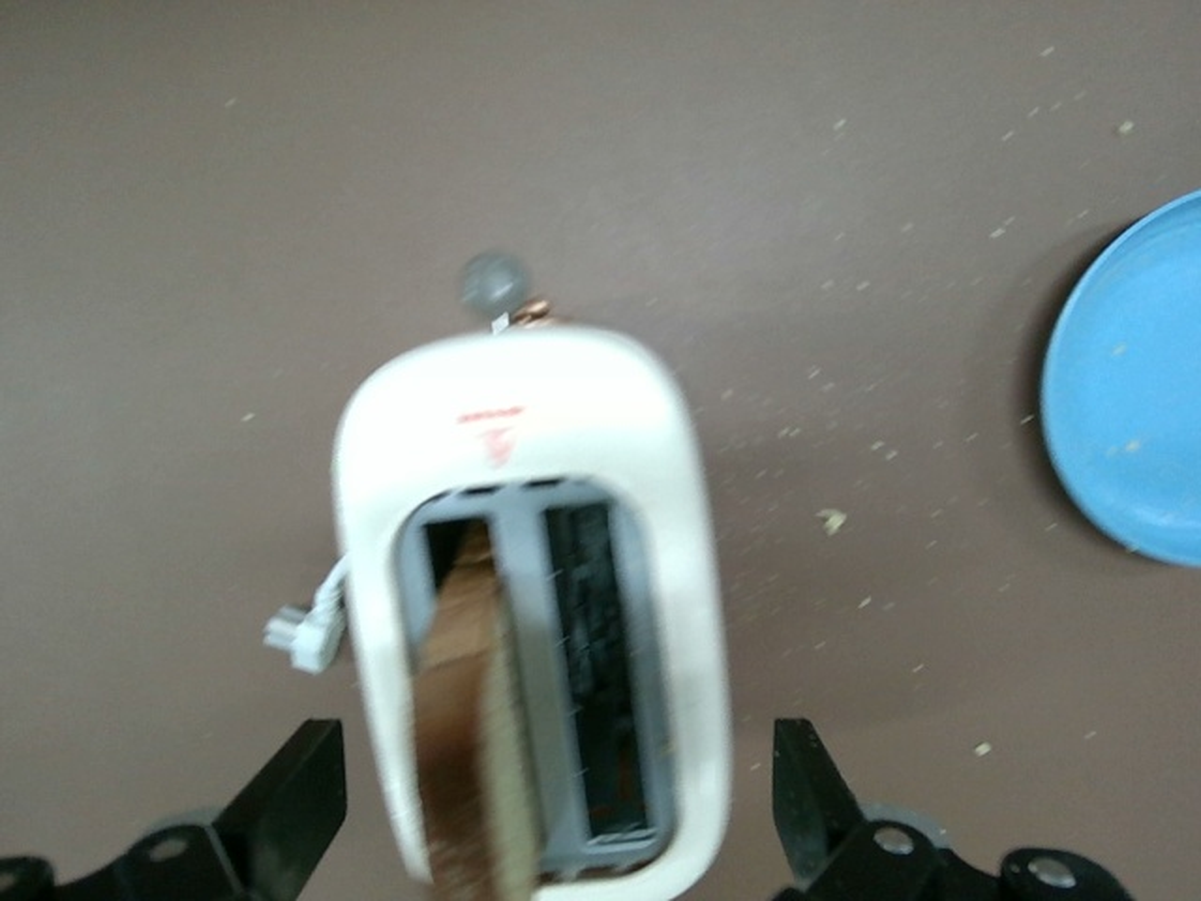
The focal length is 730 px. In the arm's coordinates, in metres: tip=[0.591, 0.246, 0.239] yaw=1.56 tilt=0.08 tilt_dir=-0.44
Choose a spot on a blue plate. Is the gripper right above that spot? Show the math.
Blue plate: pixel (1123, 357)
Where the gripper would land: (586, 593)
Gap right in the picture ≈ 0.279 m
Gap up in the picture ≈ 0.073 m
Picture right, in the arm's axes = (cos(yaw), sin(yaw)) = (cos(1.56), sin(1.56)) = (0.011, 1.000)
Picture up, in the arm's axes = (-sin(yaw), cos(yaw)) = (-1.000, 0.011)
Move = gap right × picture right + gap up × picture up = 0.279 × (0.011, 1.000) + 0.073 × (-1.000, 0.011) = (-0.070, 0.280) m
Target = tip + move = (0.591, 0.246) + (-0.070, 0.280) = (0.521, 0.526) m
Length of the move = √((-0.070)² + 0.280²) = 0.289 m
Lined up (within 0.02 m)? 0.289 ≥ 0.02, so no
